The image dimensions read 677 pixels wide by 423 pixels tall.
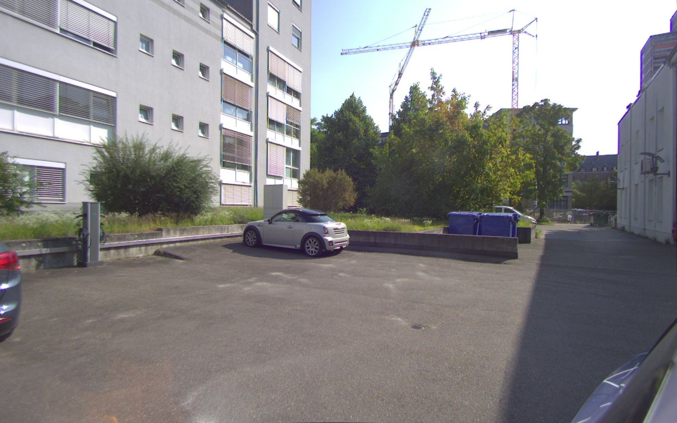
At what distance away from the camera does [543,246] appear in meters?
14.0

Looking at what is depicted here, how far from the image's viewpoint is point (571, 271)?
8.07 meters

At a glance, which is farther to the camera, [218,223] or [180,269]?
[218,223]

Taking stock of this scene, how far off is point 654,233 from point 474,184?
11.4m

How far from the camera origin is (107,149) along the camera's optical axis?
10939mm

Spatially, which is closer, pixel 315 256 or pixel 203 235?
pixel 315 256

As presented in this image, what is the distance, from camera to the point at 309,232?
1046 centimetres

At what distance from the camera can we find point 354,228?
12560mm

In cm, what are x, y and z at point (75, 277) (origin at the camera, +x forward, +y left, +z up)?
(687, 507, -133)

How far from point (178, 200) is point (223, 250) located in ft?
8.15

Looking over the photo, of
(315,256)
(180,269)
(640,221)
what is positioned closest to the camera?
(180,269)

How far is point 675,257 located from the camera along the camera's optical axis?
11361 mm

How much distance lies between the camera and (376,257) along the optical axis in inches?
404

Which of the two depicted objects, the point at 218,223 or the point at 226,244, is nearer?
the point at 226,244

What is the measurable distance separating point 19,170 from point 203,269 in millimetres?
6767

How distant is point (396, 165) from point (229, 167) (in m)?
9.91

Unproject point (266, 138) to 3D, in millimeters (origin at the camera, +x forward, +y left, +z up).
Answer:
(23861, 4603, 4517)

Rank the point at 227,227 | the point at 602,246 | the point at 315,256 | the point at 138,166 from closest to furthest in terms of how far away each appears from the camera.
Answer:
the point at 315,256
the point at 138,166
the point at 227,227
the point at 602,246

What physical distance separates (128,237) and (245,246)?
131 inches

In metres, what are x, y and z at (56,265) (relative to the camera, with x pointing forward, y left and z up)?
(7.97, 6.31, -1.28)

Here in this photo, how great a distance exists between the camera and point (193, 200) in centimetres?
1190

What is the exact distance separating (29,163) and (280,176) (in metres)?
15.1

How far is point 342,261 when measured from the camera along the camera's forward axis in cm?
952
